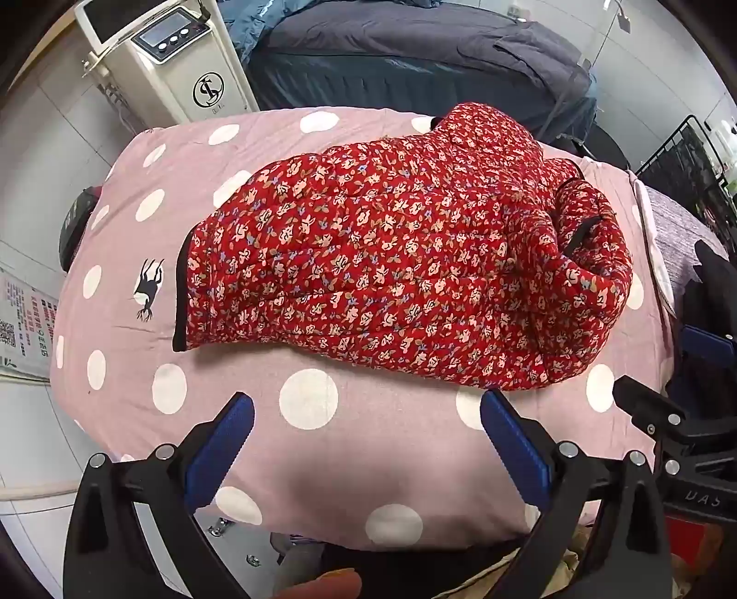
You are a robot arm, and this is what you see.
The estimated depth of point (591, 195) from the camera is 25.6 cm.
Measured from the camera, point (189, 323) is 25.2 cm away.
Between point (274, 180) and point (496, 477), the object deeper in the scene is point (496, 477).
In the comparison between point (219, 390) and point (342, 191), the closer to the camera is point (342, 191).
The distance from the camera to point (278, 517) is 28.7 cm.
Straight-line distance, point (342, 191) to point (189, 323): 20.6 cm.
